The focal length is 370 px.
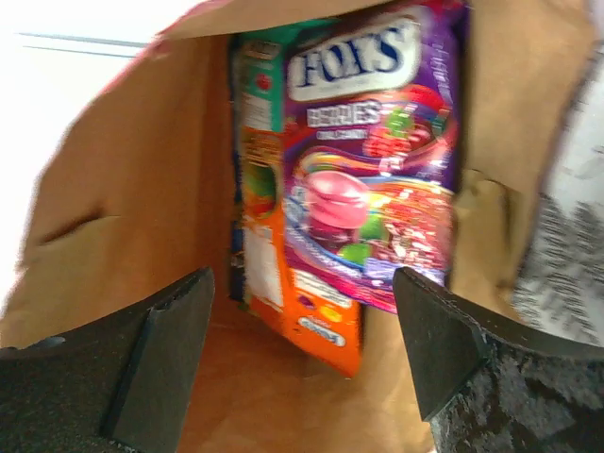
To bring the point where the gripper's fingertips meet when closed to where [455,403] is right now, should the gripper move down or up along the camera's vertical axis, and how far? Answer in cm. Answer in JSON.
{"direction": "down", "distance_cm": 2.3}

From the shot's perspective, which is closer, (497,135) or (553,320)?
(553,320)

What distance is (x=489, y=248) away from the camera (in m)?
0.146

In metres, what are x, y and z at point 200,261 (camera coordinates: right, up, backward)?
(-0.102, -0.030, -0.361)

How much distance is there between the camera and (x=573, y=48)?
0.122m

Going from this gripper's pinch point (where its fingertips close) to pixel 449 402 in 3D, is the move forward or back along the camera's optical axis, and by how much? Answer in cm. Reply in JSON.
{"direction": "back", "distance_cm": 5.7}

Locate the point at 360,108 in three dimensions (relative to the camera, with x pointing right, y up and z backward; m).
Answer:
(0.029, 0.065, -0.195)

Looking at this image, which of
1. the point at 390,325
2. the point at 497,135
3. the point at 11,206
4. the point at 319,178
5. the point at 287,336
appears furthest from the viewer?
the point at 11,206

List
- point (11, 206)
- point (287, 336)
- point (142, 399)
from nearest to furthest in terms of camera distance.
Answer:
point (142, 399)
point (287, 336)
point (11, 206)

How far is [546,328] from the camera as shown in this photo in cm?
13.2

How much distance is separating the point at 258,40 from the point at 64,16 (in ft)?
1.396

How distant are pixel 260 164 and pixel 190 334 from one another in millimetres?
199

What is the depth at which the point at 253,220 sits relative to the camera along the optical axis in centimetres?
32.2

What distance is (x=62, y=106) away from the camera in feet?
1.885

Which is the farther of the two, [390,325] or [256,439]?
[256,439]

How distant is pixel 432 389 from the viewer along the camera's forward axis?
0.105 m

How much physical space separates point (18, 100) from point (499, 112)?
67.7 cm

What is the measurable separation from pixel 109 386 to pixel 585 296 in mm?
137

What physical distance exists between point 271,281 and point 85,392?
0.847 ft

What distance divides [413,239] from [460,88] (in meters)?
0.074

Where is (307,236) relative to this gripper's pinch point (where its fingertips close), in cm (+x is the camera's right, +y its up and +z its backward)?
(0.2, 1.5, -9.1)

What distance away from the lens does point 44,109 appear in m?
0.568

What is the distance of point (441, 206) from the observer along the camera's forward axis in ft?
0.563

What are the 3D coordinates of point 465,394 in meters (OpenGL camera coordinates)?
(0.037, -0.037, -0.084)

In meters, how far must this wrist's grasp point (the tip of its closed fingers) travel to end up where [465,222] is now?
0.075

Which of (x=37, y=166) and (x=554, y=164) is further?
(x=37, y=166)

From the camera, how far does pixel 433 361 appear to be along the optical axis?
0.344 feet
